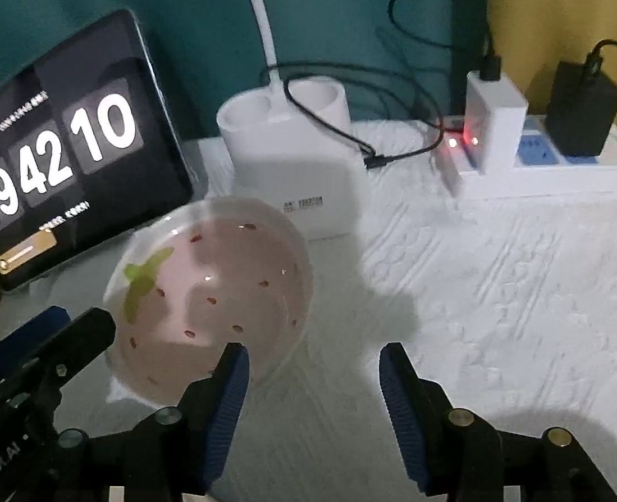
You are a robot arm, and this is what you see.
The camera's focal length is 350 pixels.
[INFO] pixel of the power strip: column 542, row 168
